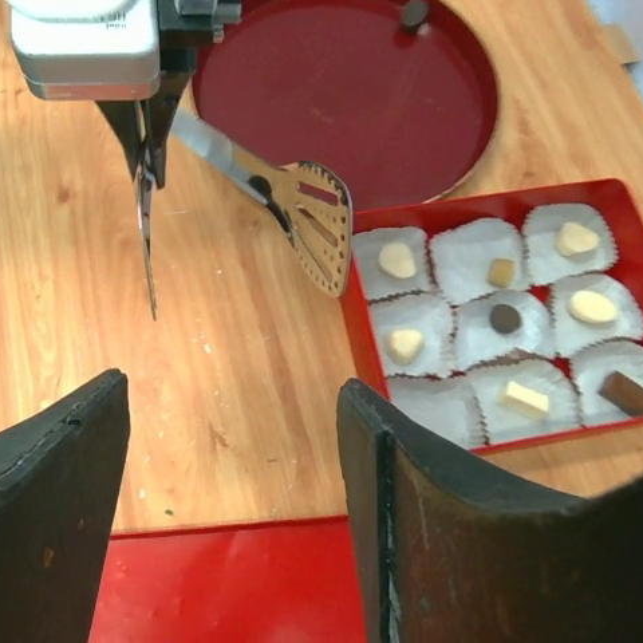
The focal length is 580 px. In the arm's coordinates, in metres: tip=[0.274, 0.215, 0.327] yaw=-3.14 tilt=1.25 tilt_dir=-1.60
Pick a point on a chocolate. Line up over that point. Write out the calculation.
Chocolate: at (620, 389)
Going straight down, the gripper lands at: (216, 488)
Gap right in the image ≈ 0.322 m
Gap up in the image ≈ 0.075 m
Image right, in the arm's axes = (cos(yaw), sin(yaw)) = (cos(-3.14), sin(-3.14)) = (-1.000, -0.002)
Image up, in the arm's axes = (-sin(yaw), cos(yaw)) = (0.002, -1.000)
Move = gap right * image right + gap up * image up = 0.322 * (-1.000, -0.002) + 0.075 * (0.002, -1.000) = (-0.322, -0.076) m
Goal = tip + move = (0.274, 0.215) + (-0.322, -0.076) = (-0.048, 0.139) m
Length of the move = sqrt((-0.322)^2 + (-0.076)^2) = 0.331 m
Lined up already (within 0.02 m)? 0.331 >= 0.02, so no
